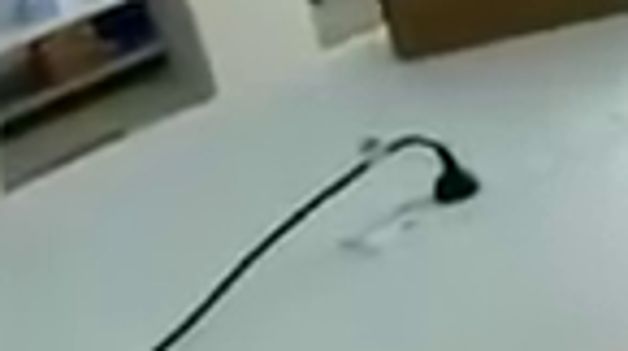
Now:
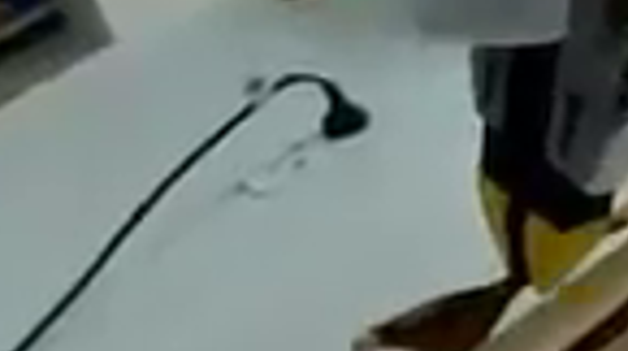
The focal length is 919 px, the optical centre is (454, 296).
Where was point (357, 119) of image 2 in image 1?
[468, 185]
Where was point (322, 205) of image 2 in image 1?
[431, 267]
